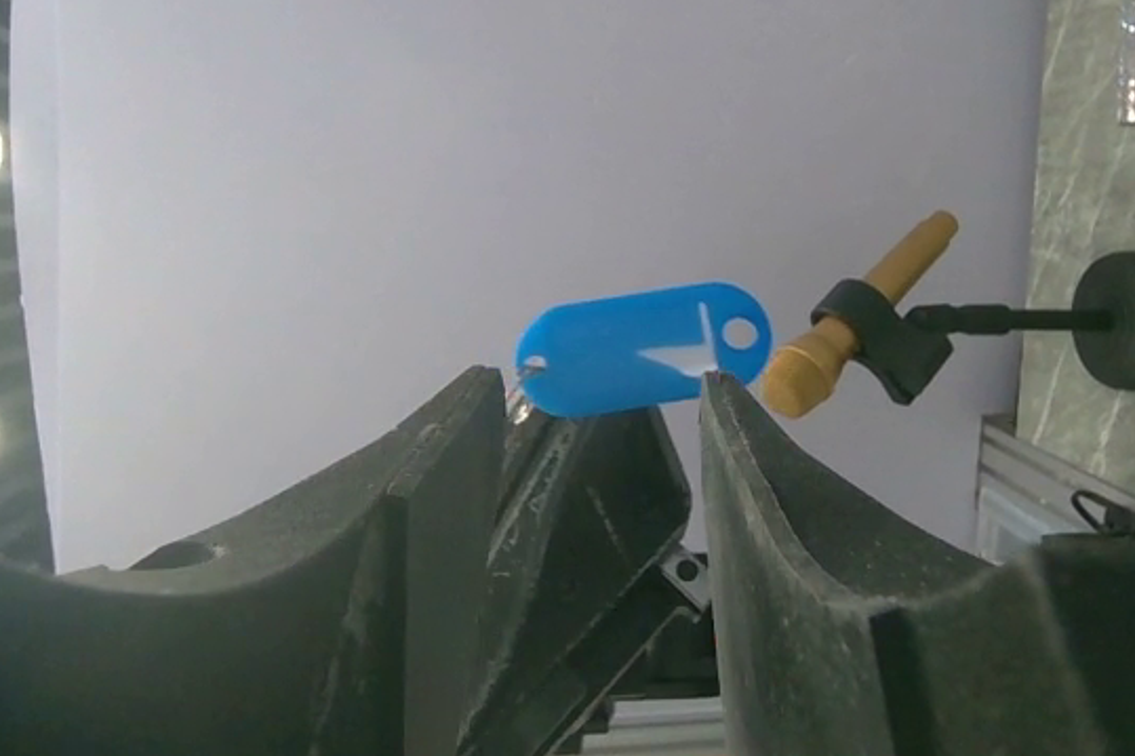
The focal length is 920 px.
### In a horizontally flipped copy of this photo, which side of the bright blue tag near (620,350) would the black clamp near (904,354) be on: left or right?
Left.

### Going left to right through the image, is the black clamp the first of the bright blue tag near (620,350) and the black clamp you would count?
No.

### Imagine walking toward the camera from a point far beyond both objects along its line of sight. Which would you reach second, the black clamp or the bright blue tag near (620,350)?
The bright blue tag.

